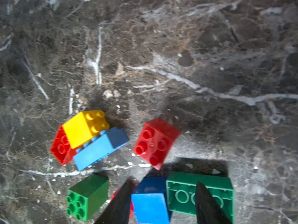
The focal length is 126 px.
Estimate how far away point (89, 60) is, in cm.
17.7
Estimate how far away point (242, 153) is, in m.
0.129
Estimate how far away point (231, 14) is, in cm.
12.1
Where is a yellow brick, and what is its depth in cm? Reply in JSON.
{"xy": [81, 127], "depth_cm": 15.1}
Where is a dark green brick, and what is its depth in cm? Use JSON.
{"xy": [223, 195], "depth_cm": 11.8}
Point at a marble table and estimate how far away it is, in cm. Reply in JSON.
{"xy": [217, 58], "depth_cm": 12.8}
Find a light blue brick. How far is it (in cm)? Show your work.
Position in the image: (101, 149)
Endpoints: (75, 162), (124, 130)
Size in pixels = √((124 - 75)² + (162 - 130)²) = 59 px
True size ≈ 7.2 cm
Distance = focal length · true size / size in pixels = 126 · 7.2 / 59 = 15.4 cm
